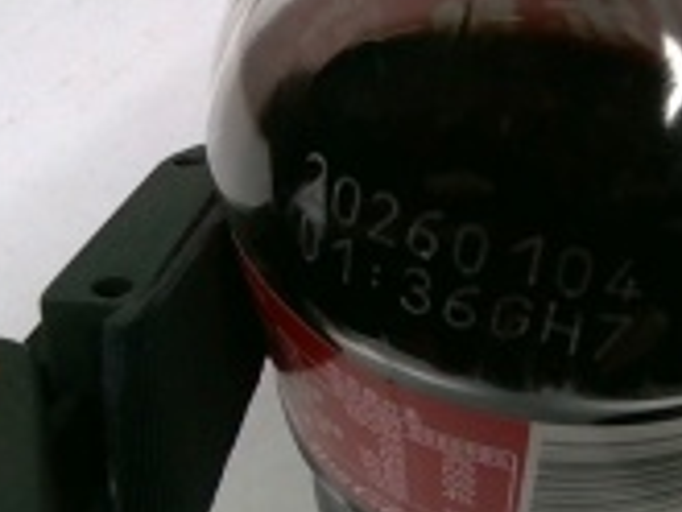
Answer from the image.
Question: How far is the cola bottle at (576, 233) from me, looking through this camera? Round it. Say it as you would aloud.
Answer: Seven centimetres

Question: I'd like the distance from the camera to pixel (539, 200). Round it. Say it as you would aloud.
Answer: Seven centimetres

Question: So how far away from us is pixel (469, 101) in this picture? Round it. Say it as you would aloud.
Answer: Seven centimetres

Question: Estimate how far from the lens pixel (452, 353) is. Round it. Say it as you would aloud.
Answer: Seven centimetres

Question: From the camera, how far is pixel (667, 142)? Round it. Say it as you would aloud.
Answer: Six centimetres

Question: How far back from the lens is pixel (564, 439)? Round it. Say it as you would aloud.
Answer: Seven centimetres

Question: the depth at pixel (551, 171)? Round it. Say it as you would aloud.
Answer: Seven centimetres

Question: What's the camera's distance to pixel (390, 18)? Round it. Say it as you would aloud.
Answer: Seven centimetres

